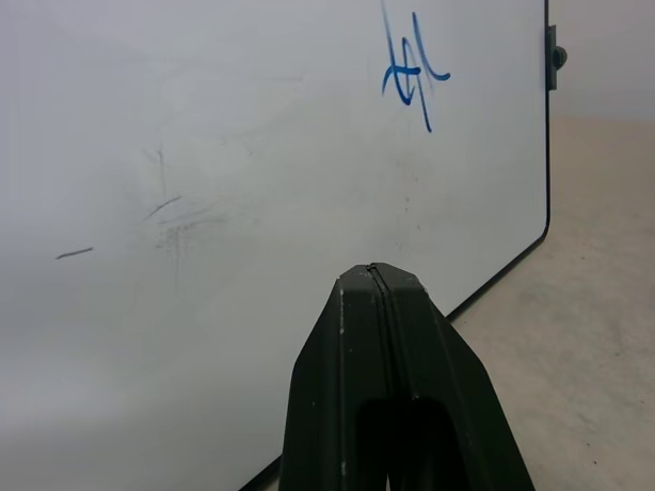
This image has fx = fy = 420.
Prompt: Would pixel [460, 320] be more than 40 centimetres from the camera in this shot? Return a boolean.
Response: false

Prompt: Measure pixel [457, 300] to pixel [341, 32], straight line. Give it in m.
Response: Best guess: 0.132 metres.

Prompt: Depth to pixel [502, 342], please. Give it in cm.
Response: Roughly 18.9 centimetres from the viewpoint.

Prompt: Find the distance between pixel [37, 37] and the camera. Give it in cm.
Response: It's roughly 8.2 centimetres from the lens.

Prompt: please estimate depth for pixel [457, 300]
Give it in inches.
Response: The camera is 8.0 inches from pixel [457, 300].

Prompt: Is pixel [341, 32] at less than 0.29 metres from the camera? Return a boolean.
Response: true

